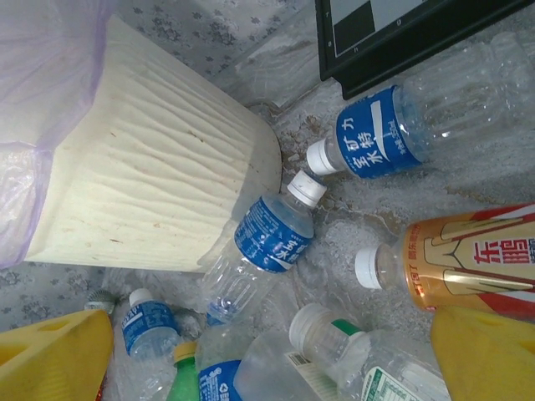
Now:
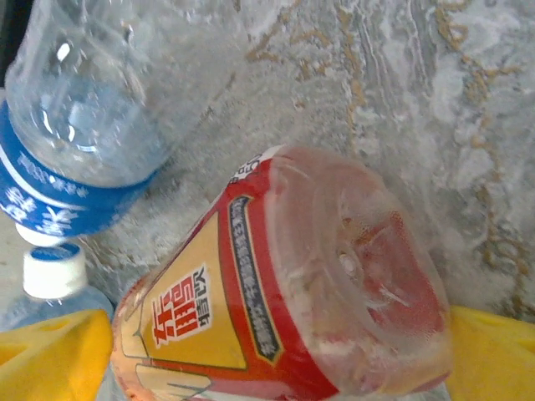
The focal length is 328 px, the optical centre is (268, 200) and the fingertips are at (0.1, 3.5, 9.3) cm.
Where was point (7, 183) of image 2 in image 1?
[366, 129]
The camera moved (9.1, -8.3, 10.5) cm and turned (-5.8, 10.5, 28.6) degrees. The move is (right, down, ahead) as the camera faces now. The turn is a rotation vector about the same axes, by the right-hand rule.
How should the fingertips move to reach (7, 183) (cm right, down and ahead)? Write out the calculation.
Match in image 1: (366, 129)
Lens distortion: small
With the camera's turn undone = (366, 129) rotated by (5.8, -10.5, -28.6) degrees = (254, 73)
Parallax in x = 254 − 7 = 247 px
Pixels from centre = 254 − 268 = -14 px
Depth = (focal length × move right − pixels from centre × move ahead) / parallax = (328 × 9.1 − (-14) × 10.5) / 247 = (2984.8 − (-147)) / 247 = 3131.8 / 247 = 12.7 cm
Right of the camera ≈ -10.3 cm
Down from the camera ≈ -0.7 cm
From the fingertips = (right, down, depth) − fingertips = (-10.3, -0.7, 12.7) − (0.1, 3.5, 9.3) = (-10.4, -4.2, 3.4) cm
Is that point where the fingertips would close? no
